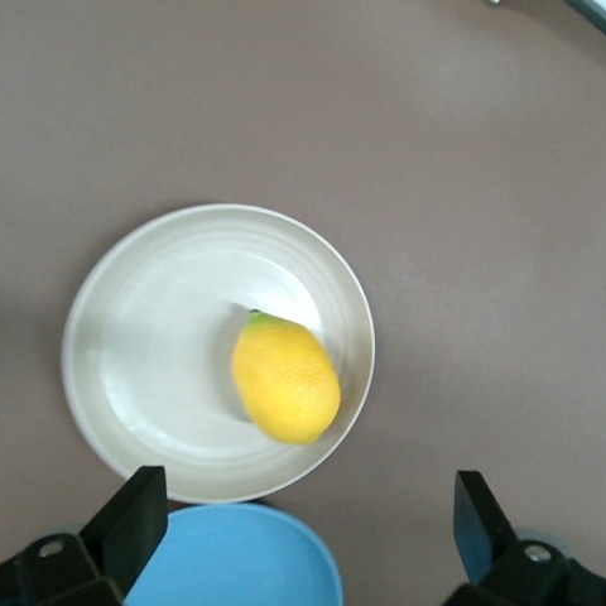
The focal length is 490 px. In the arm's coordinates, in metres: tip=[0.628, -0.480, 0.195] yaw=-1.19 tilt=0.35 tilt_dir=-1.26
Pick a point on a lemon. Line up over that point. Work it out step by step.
Lemon: pixel (284, 379)
Where the gripper would land: (244, 387)
Offset right in the picture ~ 0.022 m
Offset up in the picture ~ 0.006 m
Picture right, in the arm's axes = (cos(yaw), sin(yaw)) = (cos(-1.19), sin(-1.19)) = (0.372, -0.928)
Picture up, in the arm's axes = (-sin(yaw), cos(yaw)) = (0.928, 0.372)
Move = offset right * picture right + offset up * picture up = 0.022 * (0.372, -0.928) + 0.006 * (0.928, 0.372) = (0.014, -0.018) m
Target = tip + move = (0.628, -0.480) + (0.014, -0.018) = (0.642, -0.498) m
Length of the move = sqrt(0.014**2 + (-0.018)**2) = 0.023 m
Lined up before the move (within 0.02 m)? 0.023 >= 0.02, so no
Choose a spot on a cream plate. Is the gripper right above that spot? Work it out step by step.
Cream plate: pixel (148, 379)
Where the gripper would land: (244, 387)
Offset right in the picture ~ -0.056 m
Offset up in the picture ~ 0.002 m
Picture right, in the arm's axes = (cos(yaw), sin(yaw)) = (cos(-1.19), sin(-1.19)) = (0.372, -0.928)
Picture up, in the arm's axes = (-sin(yaw), cos(yaw)) = (0.928, 0.372)
Move = offset right * picture right + offset up * picture up = -0.056 * (0.372, -0.928) + 0.002 * (0.928, 0.372) = (-0.019, 0.053) m
Target = tip + move = (0.628, -0.480) + (-0.019, 0.053) = (0.609, -0.427) m
Length of the move = sqrt((-0.019)**2 + 0.053**2) = 0.056 m
Lined up (within 0.02 m)? 0.056 >= 0.02, so no
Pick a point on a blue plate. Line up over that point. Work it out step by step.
Blue plate: pixel (236, 561)
Where the gripper would land: (244, 387)
Offset right in the picture ~ -0.007 m
Offset up in the picture ~ -0.137 m
Picture right, in the arm's axes = (cos(yaw), sin(yaw)) = (cos(-1.19), sin(-1.19)) = (0.372, -0.928)
Picture up, in the arm's axes = (-sin(yaw), cos(yaw)) = (0.928, 0.372)
Move = offset right * picture right + offset up * picture up = -0.007 * (0.372, -0.928) + (-0.137) * (0.928, 0.372) = (-0.130, -0.044) m
Target = tip + move = (0.628, -0.480) + (-0.130, -0.044) = (0.498, -0.524) m
Length of the move = sqrt((-0.130)**2 + (-0.044)**2) = 0.137 m
Lined up before the move (within 0.02 m)? 0.137 >= 0.02, so no
